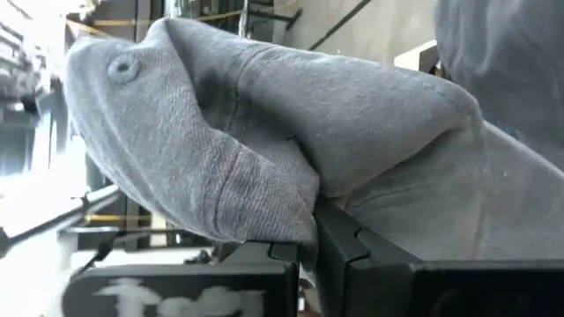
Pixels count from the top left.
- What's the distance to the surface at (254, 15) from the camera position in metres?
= 4.44
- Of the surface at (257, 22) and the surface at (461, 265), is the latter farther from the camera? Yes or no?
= no
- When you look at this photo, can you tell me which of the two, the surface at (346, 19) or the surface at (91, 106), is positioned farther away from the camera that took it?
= surface at (346, 19)
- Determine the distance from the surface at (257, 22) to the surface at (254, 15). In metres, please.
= 0.21
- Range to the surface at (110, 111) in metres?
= 0.09
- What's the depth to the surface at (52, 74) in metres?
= 3.32
